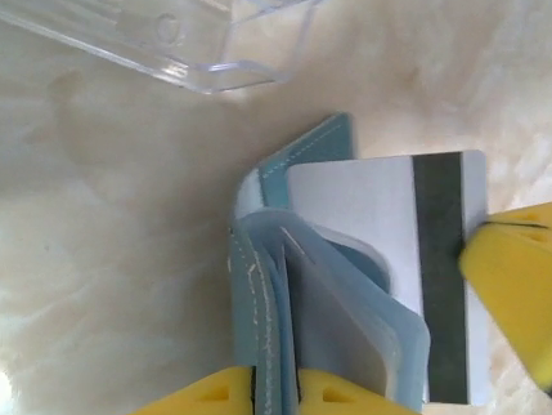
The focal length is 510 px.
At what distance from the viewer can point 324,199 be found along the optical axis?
14.5 cm

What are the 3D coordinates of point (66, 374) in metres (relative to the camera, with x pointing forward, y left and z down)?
(0.138, 0.058, 0.046)

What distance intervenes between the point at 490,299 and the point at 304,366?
0.064 m

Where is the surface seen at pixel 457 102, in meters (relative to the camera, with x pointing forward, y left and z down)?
(0.227, -0.081, -0.047)

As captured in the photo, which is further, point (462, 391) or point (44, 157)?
point (462, 391)

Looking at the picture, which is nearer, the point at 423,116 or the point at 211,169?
the point at 211,169

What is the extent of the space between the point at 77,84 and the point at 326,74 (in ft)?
0.276

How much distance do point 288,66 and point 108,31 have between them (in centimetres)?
5.9

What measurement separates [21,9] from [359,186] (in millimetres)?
94

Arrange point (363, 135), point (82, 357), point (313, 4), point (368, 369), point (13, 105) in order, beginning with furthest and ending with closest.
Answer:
point (363, 135), point (313, 4), point (82, 357), point (13, 105), point (368, 369)

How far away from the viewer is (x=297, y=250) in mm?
108

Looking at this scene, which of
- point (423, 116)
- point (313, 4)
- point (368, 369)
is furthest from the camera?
point (423, 116)

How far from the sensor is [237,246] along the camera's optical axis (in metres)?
0.116

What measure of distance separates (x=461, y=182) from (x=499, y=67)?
13.5 cm

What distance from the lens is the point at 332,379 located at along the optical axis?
8.6cm

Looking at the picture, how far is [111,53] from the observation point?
126 mm

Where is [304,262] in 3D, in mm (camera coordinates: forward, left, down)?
(105, -6, 11)

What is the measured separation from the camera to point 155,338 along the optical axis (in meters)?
0.154

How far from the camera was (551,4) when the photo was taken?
26.2 centimetres

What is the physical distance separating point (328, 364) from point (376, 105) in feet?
0.408

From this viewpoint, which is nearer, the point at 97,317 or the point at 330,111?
the point at 97,317

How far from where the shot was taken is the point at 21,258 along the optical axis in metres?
0.124

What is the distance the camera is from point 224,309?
6.64 inches
